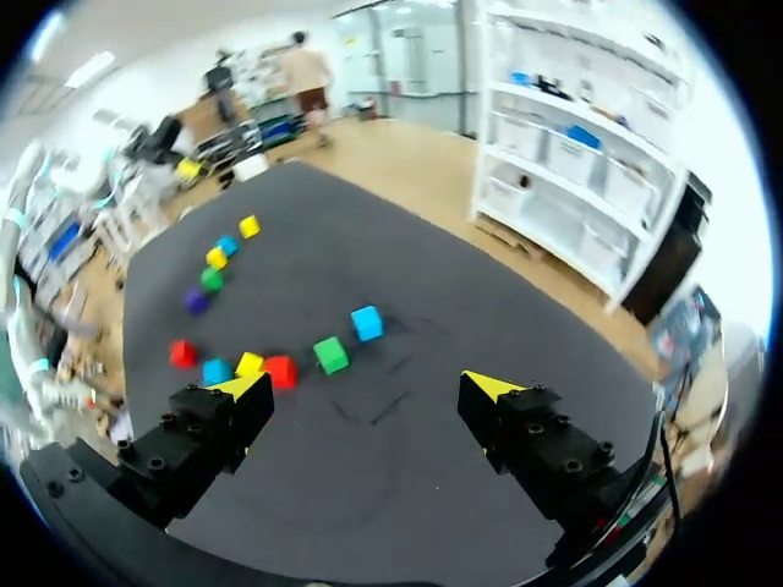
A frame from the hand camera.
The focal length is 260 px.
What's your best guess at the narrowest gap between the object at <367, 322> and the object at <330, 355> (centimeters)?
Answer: approx. 3 cm
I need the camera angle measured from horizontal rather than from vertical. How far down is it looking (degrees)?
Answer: approx. 51 deg
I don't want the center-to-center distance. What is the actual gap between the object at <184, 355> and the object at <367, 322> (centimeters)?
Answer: approx. 26 cm
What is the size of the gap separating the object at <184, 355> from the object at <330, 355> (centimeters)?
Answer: approx. 21 cm
